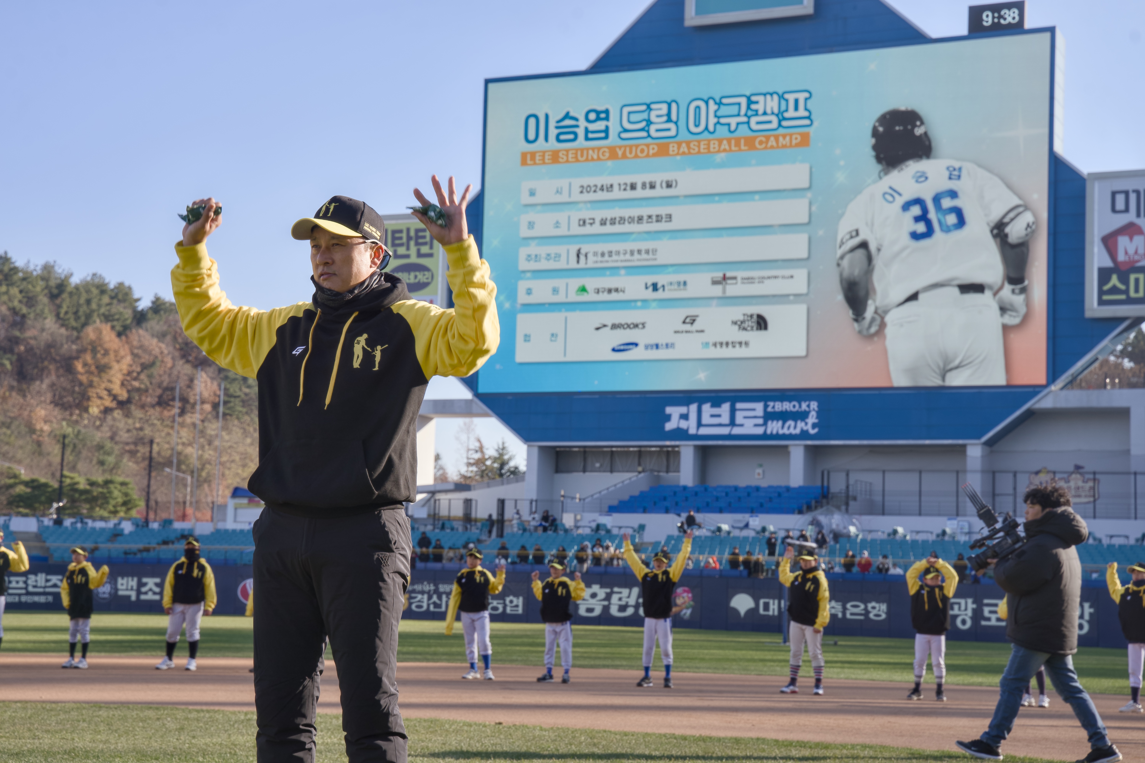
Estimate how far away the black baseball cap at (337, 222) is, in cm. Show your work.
Endpoints: (292, 225), (384, 229)
Real size ≈ 23.7 cm
Size in the image = √((384 − 292)² + (229 − 225)²) = 92 px
Focal length ≈ 2000 px
Depth = focal length × real size ÷ size in the image = 2000 × 23.7 ÷ 92 = 515.2 cm
